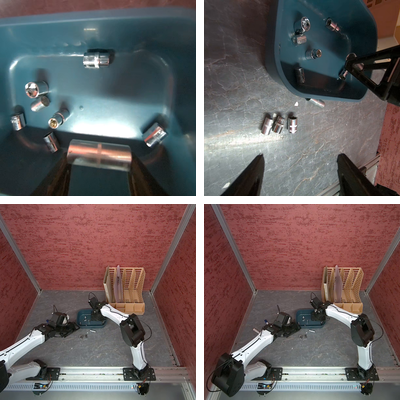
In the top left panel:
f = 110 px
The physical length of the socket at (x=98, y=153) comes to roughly 0.048 m.
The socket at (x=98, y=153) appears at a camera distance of 0.082 m.
